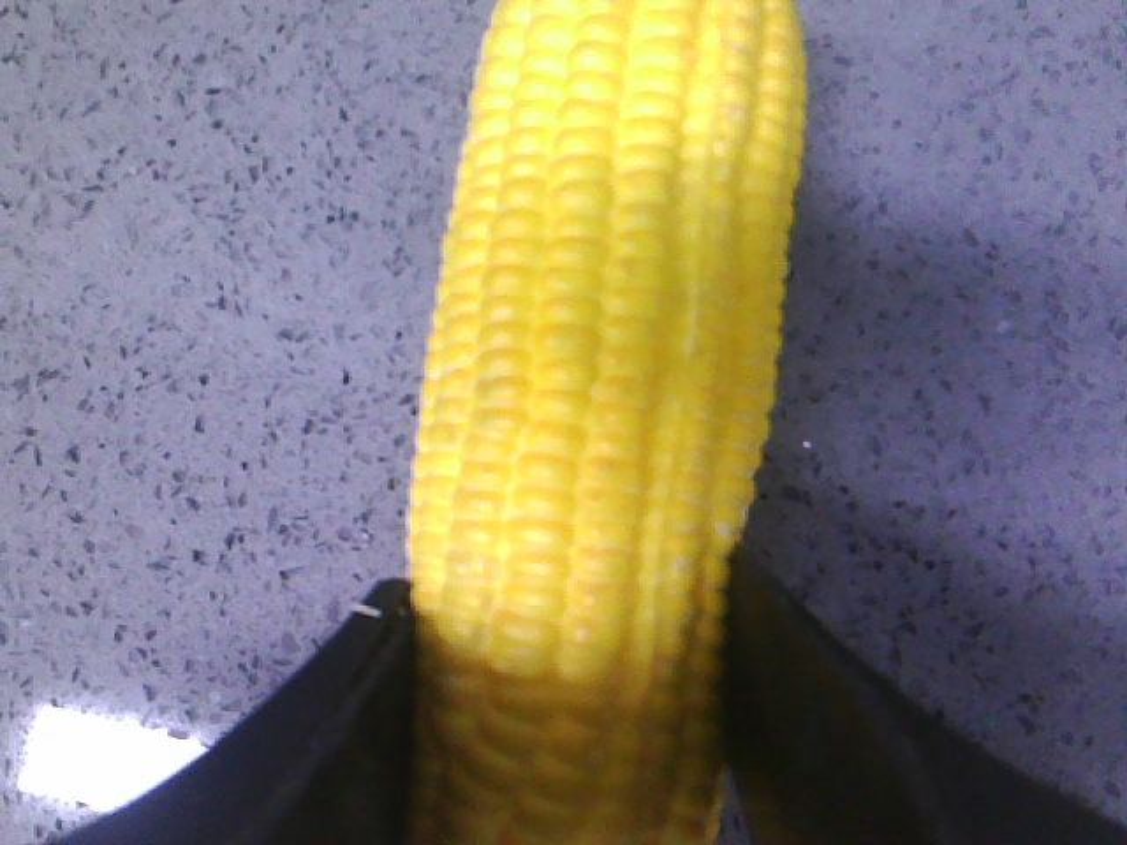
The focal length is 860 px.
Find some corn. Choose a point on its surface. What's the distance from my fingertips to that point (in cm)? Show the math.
Where the fingertips would meet: at (580, 640), depth ≈ 11.7 cm
Corn: at (601, 379), depth ≈ 10.3 cm
Ahead = object depth − fingertip depth = 10.3 − 11.7 = -1.4 cm
Right of the fingertips ≈ 0.2 cm
Down from the fingertips ≈ -3.5 cm
Straight-line distance = √(ahead² + right² + down²) = √((-1.4)² + 0.2² + (-3.5)²) = 3.8 cm
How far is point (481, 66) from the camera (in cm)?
12.2
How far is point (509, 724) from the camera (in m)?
0.10
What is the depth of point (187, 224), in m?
0.16
